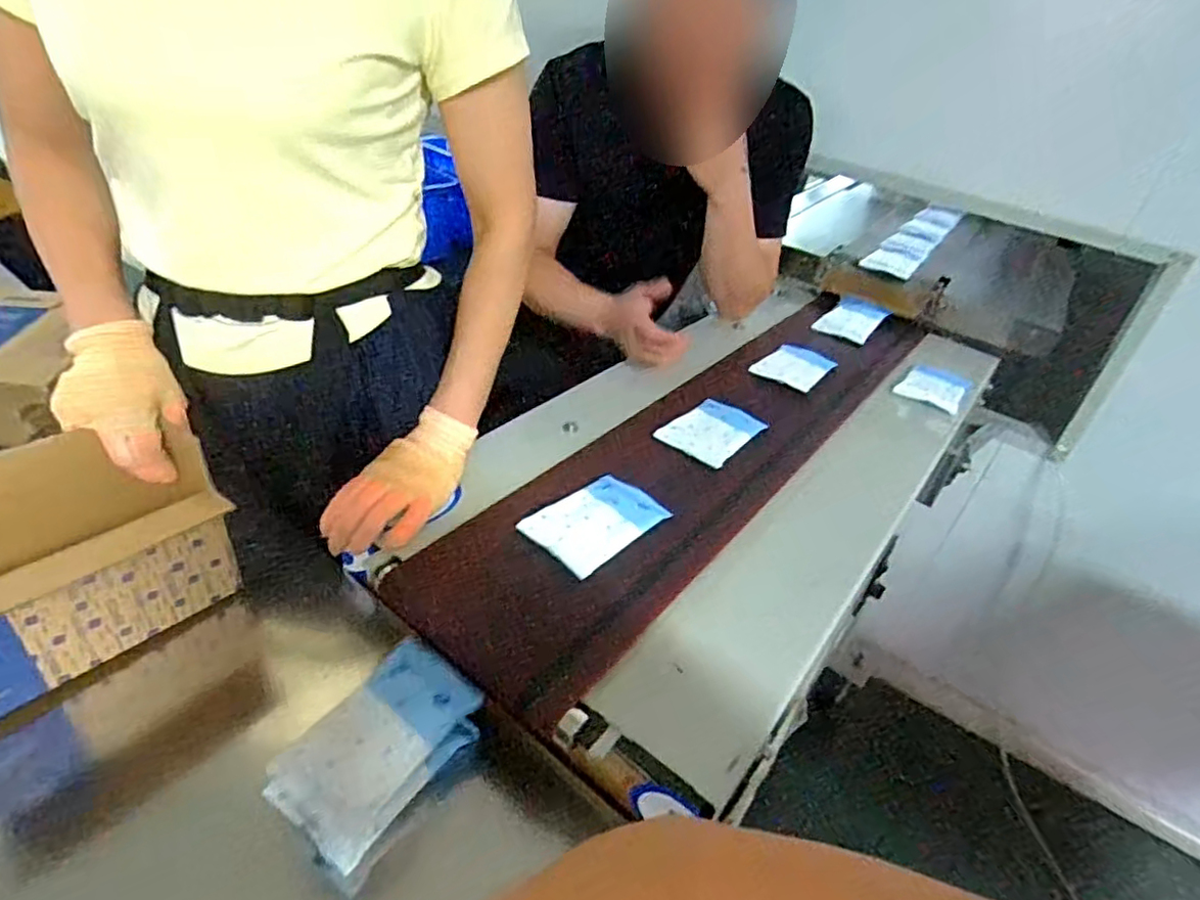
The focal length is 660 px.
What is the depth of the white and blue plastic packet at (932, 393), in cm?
95.8
